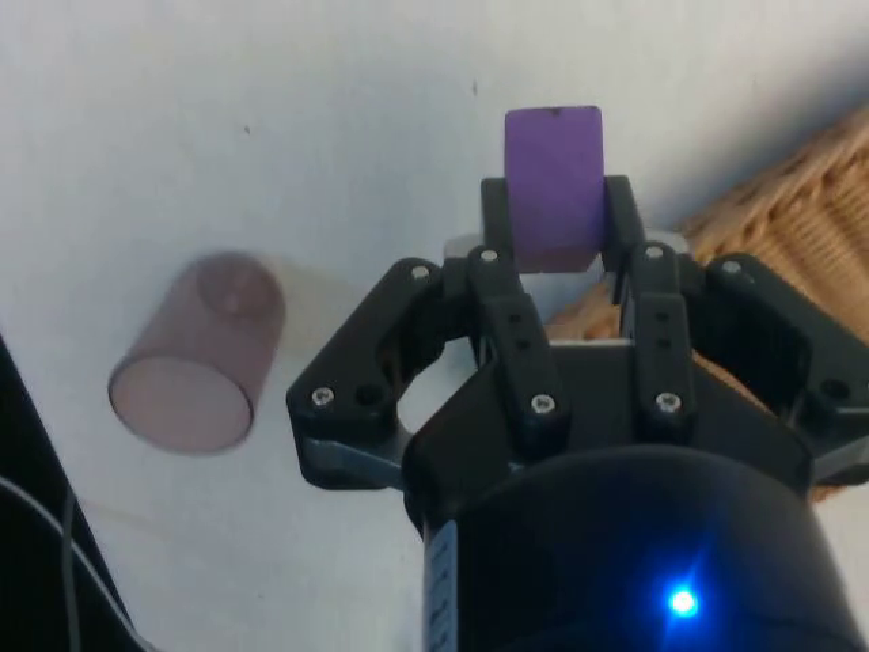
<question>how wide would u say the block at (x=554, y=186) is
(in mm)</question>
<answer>A gripper closing on the block at (x=554, y=186) needs an opening of about 25 millimetres.</answer>
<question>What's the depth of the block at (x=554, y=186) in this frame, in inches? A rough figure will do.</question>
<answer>The depth of the block at (x=554, y=186) is 8 inches.</answer>
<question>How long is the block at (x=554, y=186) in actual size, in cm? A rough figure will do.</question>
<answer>The longest visible dimension of the block at (x=554, y=186) is 4 centimetres.</answer>
